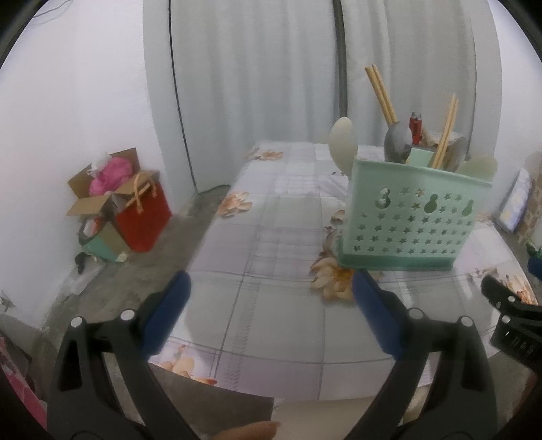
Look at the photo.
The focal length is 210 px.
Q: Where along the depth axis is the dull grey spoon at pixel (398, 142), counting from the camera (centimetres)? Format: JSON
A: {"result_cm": 15.9}
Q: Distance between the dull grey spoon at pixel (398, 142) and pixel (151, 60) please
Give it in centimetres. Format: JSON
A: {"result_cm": 120.8}
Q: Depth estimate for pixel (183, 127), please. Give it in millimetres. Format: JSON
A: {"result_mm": 1169}
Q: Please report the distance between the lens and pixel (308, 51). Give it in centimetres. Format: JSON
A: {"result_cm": 85.7}
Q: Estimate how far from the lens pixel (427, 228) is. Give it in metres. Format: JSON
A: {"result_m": 0.191}
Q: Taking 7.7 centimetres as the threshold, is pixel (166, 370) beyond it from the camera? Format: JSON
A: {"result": true}
